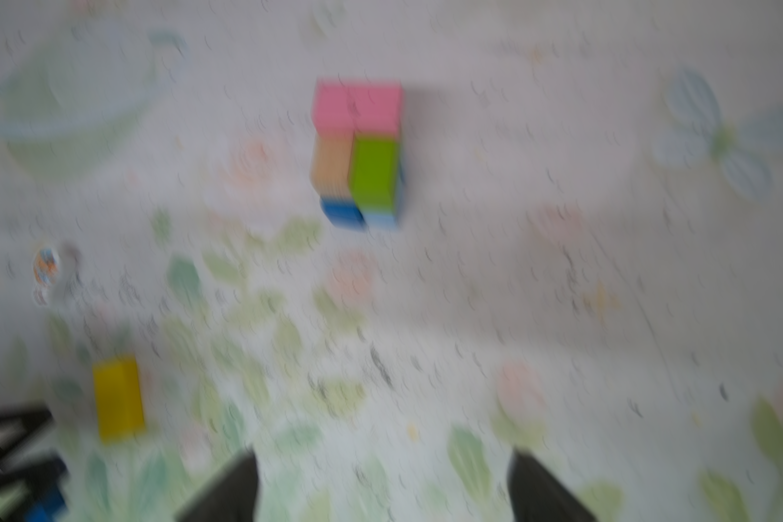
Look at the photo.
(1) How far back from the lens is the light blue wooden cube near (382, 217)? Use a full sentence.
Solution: The distance from the camera to the light blue wooden cube near (382, 217) is 25.8 centimetres.
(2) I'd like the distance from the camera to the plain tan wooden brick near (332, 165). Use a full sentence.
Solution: The picture puts the plain tan wooden brick near (332, 165) at a depth of 22.1 centimetres.
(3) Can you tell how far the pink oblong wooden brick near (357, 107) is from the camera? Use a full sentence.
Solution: The range from the camera to the pink oblong wooden brick near (357, 107) is 20.8 centimetres.
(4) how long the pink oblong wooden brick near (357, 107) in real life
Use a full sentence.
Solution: The estimate for the length of the pink oblong wooden brick near (357, 107) is 6.0 centimetres.
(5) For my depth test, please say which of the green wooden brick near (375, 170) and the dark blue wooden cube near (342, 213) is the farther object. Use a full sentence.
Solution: Of the green wooden brick near (375, 170) and the dark blue wooden cube near (342, 213), the more distant from the viewpoint is the dark blue wooden cube.
